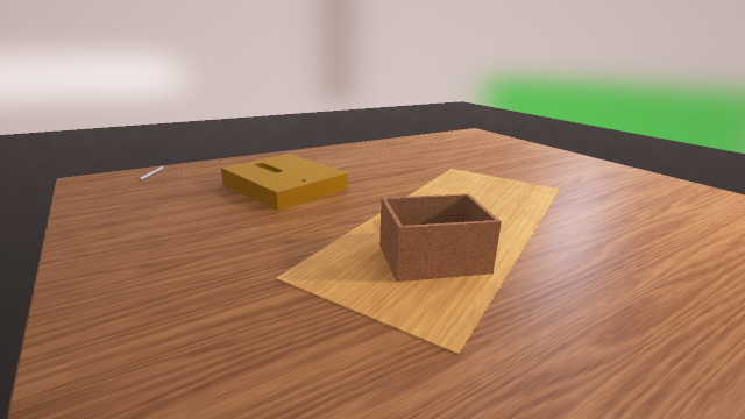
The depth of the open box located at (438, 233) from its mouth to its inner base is 0.060 metres.
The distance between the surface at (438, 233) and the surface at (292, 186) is 0.285 metres.
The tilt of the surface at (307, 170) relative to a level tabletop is 0°.
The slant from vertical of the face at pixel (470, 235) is 0°.
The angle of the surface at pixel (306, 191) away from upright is 1°.
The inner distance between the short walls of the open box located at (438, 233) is 0.103 metres.
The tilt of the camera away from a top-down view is 67°.
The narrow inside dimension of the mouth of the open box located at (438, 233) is 0.078 metres.
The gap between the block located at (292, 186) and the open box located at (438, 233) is 0.184 metres.
